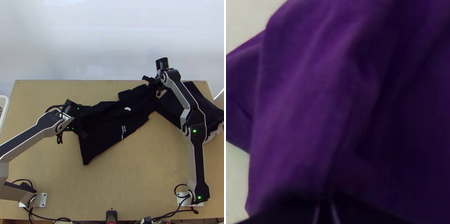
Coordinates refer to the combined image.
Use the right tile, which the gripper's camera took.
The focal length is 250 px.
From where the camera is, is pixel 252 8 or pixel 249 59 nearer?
pixel 249 59

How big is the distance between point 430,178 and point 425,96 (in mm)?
56

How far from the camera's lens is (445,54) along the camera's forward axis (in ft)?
0.56

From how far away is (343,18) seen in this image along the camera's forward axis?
0.13 m

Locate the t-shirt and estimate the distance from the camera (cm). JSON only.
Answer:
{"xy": [442, 96], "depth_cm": 16.4}

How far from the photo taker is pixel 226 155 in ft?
0.65

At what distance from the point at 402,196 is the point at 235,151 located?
14.0 cm

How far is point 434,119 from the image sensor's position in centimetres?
16.2

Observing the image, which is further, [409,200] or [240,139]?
[240,139]

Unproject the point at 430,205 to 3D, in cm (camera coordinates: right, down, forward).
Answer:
(6.3, 6.1, 15.0)

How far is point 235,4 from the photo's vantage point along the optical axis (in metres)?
0.25

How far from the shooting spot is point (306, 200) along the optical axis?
0.09 meters

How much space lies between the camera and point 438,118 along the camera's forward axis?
161 millimetres

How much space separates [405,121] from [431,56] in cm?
5.3

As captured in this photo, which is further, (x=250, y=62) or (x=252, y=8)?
(x=252, y=8)

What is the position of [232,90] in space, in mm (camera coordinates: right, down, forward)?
(-73, -16, 163)

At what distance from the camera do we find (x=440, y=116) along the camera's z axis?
0.16 metres

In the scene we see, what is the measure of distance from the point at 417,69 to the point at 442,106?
31 millimetres
